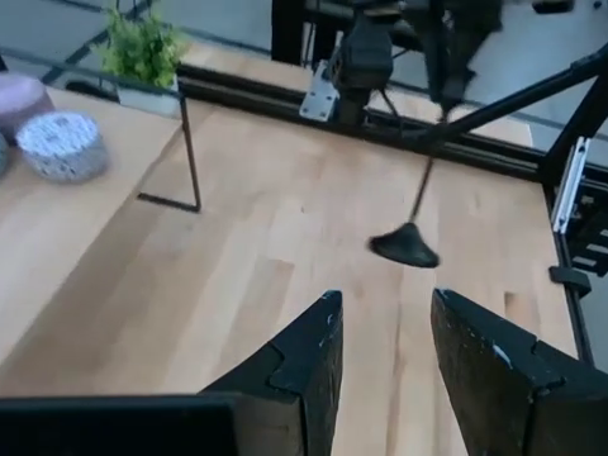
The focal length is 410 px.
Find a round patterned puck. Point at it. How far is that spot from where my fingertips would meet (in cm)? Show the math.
Where the fingertips would meet: pixel (384, 303), depth: about 11.0 cm
Round patterned puck: pixel (60, 143), depth: about 34.1 cm
Forward = object depth - fingertip depth = 34.1 - 11.0 = 23.1 cm
Right of the fingertips: about -25.1 cm
Down from the fingertips: about -9.3 cm
Distance = sqrt(forward^2 + right^2 + down^2) = sqrt(23.1^2 + (-25.1)^2 + (-9.3)^2) = 35.4 cm
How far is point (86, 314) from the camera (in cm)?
44.1
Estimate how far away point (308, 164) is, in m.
0.656
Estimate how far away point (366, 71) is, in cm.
62.3
